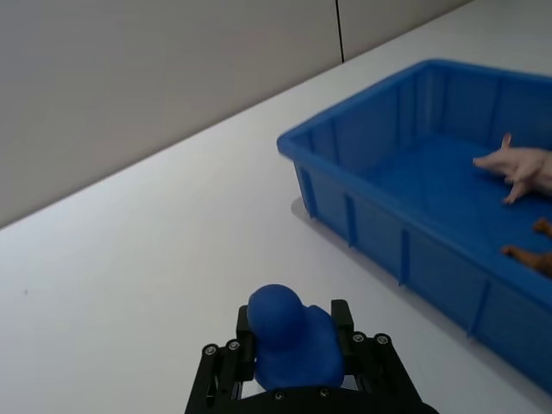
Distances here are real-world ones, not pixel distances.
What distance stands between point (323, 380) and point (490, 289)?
8.4 cm

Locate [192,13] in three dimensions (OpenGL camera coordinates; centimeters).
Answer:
(-10.2, 22.6, -40.5)

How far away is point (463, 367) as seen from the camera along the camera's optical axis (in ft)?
0.584

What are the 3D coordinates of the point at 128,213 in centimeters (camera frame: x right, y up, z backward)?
(-13.8, -1.1, -31.5)

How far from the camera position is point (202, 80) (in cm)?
44.2

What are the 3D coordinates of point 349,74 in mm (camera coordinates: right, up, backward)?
(101, 178, -474)

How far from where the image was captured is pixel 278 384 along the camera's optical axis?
5.74 inches

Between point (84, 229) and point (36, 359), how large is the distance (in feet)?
0.388

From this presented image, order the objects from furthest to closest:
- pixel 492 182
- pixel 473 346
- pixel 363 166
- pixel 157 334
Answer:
pixel 363 166 > pixel 492 182 > pixel 157 334 > pixel 473 346

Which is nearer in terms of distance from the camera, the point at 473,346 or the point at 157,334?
the point at 473,346

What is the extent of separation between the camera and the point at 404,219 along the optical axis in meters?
0.164

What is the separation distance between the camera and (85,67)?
37.0 cm

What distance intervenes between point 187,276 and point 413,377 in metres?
0.161

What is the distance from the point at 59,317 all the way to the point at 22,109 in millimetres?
238

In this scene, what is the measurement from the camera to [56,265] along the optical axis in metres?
0.279

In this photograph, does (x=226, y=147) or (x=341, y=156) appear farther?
(x=226, y=147)

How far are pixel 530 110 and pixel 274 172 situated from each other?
0.693 feet

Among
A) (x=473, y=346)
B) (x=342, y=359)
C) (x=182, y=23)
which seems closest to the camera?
(x=342, y=359)

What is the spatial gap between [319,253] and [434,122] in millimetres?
179

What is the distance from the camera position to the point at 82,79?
372mm

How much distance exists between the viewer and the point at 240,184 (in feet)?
1.074

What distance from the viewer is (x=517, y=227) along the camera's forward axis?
0.228 meters

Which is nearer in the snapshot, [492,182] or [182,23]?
[492,182]
